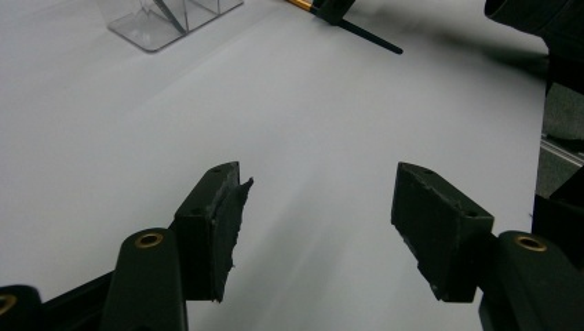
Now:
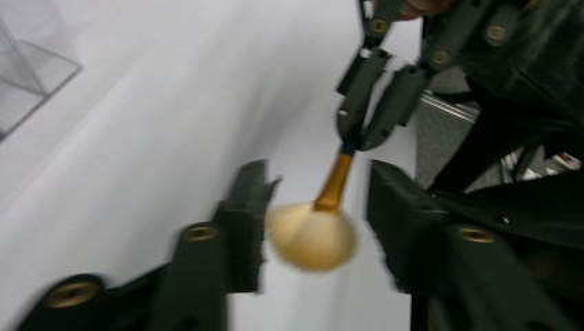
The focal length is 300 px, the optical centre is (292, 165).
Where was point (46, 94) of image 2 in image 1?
[218, 13]
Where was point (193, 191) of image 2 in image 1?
[320, 96]
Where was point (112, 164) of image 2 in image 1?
[258, 65]
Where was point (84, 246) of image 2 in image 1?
[231, 111]
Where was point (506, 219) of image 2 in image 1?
out of view
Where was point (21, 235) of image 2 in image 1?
[189, 93]
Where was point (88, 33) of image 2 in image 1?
out of view
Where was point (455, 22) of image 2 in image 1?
moved
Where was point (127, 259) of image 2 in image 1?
[261, 128]
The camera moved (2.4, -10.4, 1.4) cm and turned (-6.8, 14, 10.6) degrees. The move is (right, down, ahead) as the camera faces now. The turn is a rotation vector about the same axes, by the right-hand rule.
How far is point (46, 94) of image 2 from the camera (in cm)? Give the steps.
Match in image 1: (218, 13)
Lens distortion: small
Corrected for the turn = (218, 13) rotated by (6.8, -14, -10.6) degrees = (87, -29)
Parallax in y = -29 − 94 = -123 px
Pixels from centre = -29 − 165 = -194 px
Depth = (focal length × move down − pixels from centre × move ahead) / parallax = (300 × (-10.4) − (-194) × 1.4) / (-123) = (-3120 − (-271.6)) / (-123) = -2848.4 / (-123) = 23.2 cm
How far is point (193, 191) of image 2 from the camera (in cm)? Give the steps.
Match in image 1: (320, 96)
Lens distortion: small
Corrected for the turn = (320, 96) rotated by (6.8, -14, -10.6) degrees = (229, 59)
Parallax in y = 59 − 191 = -132 px
Pixels from centre = 59 − 165 = -106 px
Depth = (focal length × move down − pixels from centre × move ahead) / parallax = (300 × (-10.4) − (-106) × 1.4) / (-132) = (-3120 − (-148.4)) / (-132) = -2971.6 / (-132) = 22.5 cm
